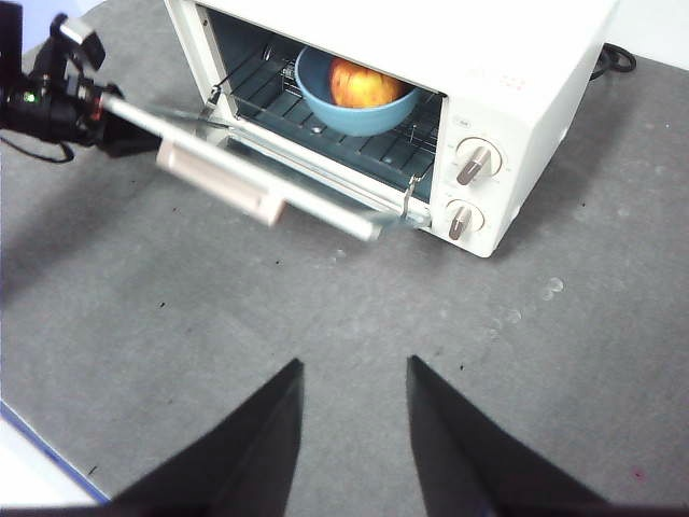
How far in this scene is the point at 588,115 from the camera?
609 millimetres

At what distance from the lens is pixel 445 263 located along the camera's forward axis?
0.505m

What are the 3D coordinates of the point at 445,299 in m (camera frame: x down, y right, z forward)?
(0.043, 0.092, 0.483)

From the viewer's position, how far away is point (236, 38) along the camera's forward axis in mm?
484

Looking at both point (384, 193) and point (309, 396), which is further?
point (384, 193)

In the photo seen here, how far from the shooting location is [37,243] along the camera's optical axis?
1.783 ft

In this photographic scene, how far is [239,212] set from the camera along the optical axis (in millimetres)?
554

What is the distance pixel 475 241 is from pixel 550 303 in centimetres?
9.8

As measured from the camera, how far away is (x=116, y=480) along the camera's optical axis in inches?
15.94

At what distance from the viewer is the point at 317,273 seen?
0.506 m

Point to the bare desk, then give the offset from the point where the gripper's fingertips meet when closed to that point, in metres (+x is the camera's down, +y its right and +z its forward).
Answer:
(355, 312), offset (0.026, 0.002, 0.356)

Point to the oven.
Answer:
(506, 97)

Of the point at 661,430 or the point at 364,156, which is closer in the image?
the point at 661,430

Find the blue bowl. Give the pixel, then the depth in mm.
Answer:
[360, 120], 421 mm

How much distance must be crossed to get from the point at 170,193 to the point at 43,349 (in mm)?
212

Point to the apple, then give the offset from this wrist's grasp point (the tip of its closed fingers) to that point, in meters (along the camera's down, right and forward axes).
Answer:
(363, 82), offset (-0.178, 0.008, 0.289)

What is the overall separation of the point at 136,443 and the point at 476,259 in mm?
364

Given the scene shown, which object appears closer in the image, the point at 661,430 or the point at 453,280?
the point at 661,430

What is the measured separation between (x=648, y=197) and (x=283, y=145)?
40.8 centimetres

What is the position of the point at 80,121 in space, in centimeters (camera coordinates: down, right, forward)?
(-12.8, -25.7, 45.9)

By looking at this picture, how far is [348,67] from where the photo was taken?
0.416 metres
